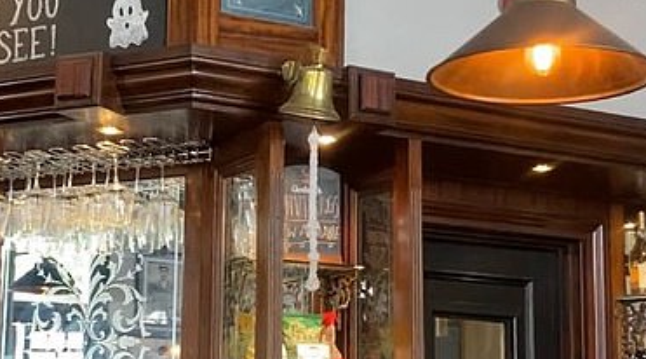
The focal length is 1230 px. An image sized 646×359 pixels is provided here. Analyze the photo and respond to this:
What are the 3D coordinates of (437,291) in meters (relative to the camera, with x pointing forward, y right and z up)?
(4.29, 0.40, -0.39)

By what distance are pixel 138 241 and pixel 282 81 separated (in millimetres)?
761

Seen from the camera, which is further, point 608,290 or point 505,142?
point 608,290

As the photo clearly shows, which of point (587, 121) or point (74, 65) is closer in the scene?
point (74, 65)

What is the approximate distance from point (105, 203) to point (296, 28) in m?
0.75

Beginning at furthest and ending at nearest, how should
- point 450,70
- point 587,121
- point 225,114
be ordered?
point 587,121
point 225,114
point 450,70

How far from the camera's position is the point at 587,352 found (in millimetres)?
4446

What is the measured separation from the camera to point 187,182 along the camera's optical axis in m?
3.66

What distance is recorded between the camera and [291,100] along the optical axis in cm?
321

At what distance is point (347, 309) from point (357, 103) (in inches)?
30.5

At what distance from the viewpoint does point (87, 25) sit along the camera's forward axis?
343 cm

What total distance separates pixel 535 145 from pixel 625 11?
1.19 meters

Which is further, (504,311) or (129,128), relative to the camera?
(504,311)

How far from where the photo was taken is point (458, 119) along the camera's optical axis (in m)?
3.63

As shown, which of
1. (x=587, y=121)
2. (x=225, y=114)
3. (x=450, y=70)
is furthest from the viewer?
(x=587, y=121)

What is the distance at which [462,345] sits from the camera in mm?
4338

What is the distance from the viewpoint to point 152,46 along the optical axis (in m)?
3.32

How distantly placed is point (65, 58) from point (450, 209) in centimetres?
154

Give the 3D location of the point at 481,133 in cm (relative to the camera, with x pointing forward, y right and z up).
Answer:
(369, 47, 14)

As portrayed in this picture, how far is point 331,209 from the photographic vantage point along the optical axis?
389 cm

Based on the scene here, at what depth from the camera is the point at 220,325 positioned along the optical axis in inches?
139

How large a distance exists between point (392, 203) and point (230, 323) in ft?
1.99

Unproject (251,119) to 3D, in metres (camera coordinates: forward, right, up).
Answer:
(3.31, -0.19, 0.16)
